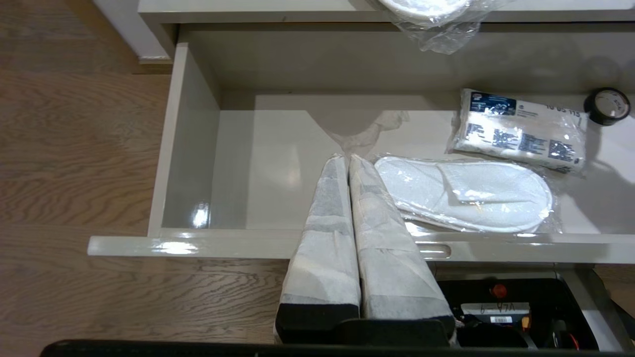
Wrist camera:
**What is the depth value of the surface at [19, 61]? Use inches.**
Approximately 46.2 inches

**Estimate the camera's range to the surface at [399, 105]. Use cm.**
Approximately 57.0 centimeters

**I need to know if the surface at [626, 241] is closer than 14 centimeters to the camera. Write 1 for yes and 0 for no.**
0

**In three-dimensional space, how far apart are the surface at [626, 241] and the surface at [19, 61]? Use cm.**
Approximately 173.0 centimeters

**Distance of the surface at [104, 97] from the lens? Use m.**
Approximately 1.105 meters

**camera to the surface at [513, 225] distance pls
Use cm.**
Approximately 46.4 centimeters

